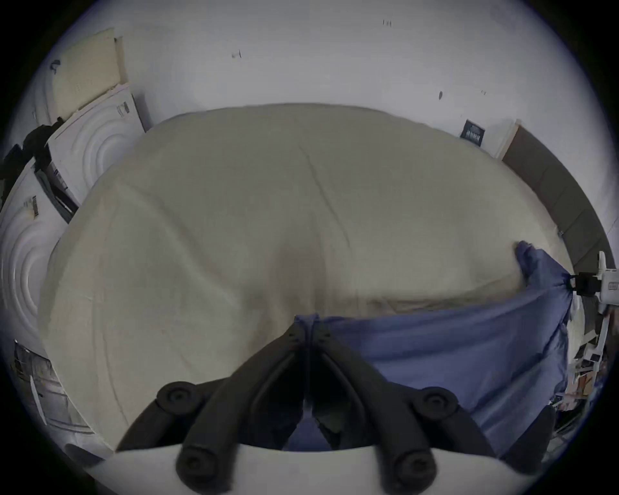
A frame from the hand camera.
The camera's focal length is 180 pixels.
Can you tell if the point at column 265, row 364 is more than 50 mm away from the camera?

Yes

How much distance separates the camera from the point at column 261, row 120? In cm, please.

48.2

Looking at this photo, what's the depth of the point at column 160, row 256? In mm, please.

201

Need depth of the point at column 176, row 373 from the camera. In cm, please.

13.0

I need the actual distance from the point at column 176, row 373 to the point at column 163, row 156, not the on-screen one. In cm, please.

52.8

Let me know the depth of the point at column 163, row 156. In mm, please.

362

